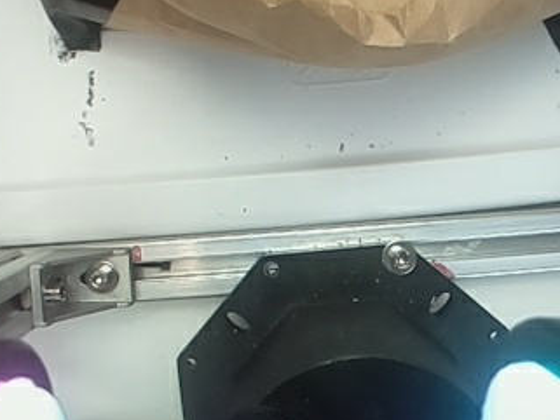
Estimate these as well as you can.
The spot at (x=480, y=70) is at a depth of 28.3 cm.
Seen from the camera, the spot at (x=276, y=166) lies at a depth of 28.6 cm.
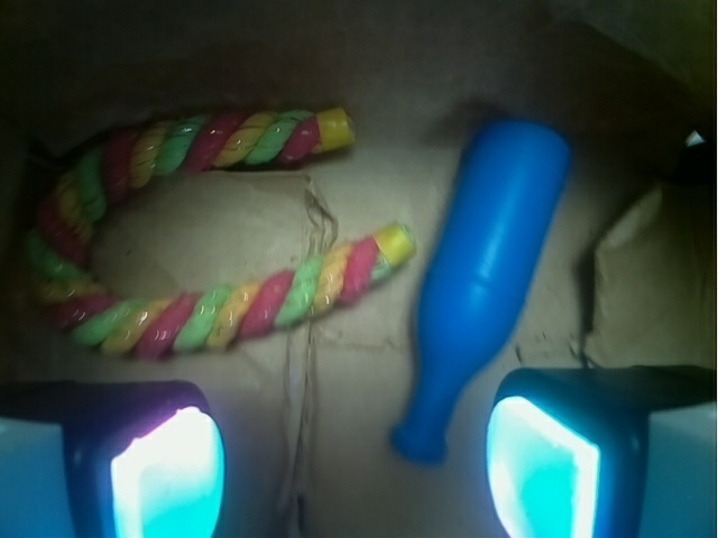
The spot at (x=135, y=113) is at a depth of 12.5 cm.
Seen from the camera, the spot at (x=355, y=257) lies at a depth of 11.8 cm.
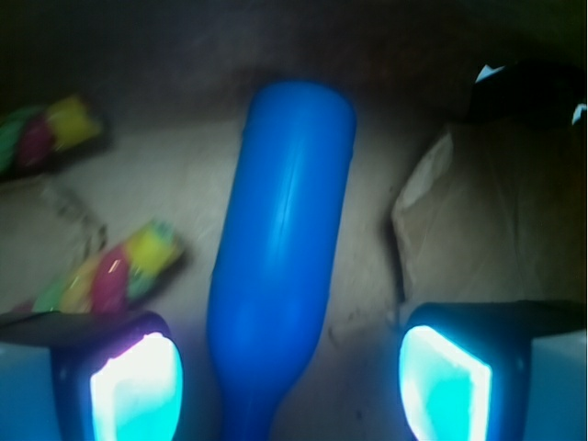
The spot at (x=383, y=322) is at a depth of 10.2 cm.
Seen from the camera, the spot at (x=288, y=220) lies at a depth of 8.0 cm.
